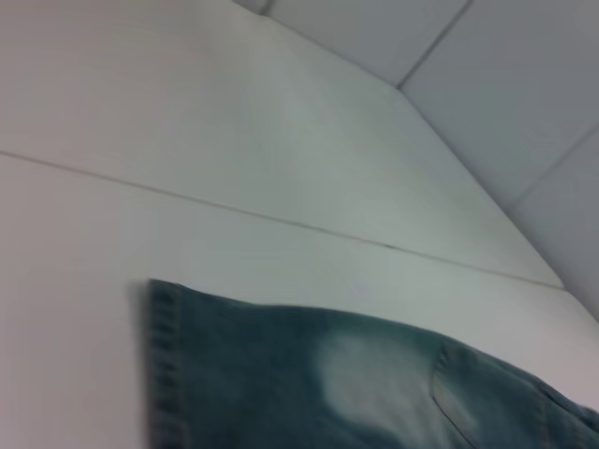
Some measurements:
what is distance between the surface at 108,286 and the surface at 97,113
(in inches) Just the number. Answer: 7.3
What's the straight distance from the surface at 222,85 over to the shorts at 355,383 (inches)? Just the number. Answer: 15.8
